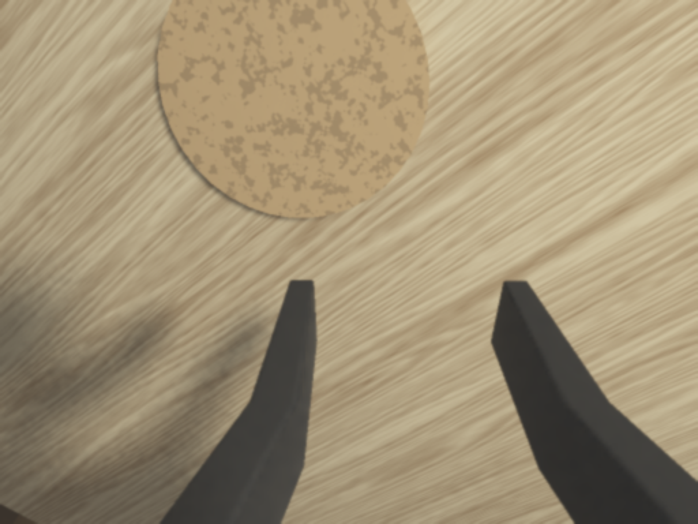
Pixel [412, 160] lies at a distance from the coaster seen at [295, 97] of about 0.049 m.
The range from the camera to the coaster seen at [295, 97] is 0.160 m.
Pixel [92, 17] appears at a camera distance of 0.152 m.
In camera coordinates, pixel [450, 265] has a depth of 0.197 m.
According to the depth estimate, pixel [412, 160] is 0.174 m from the camera.
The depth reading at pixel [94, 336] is 0.220 m.
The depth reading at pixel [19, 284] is 0.206 m.
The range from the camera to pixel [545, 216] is 0.184 m.
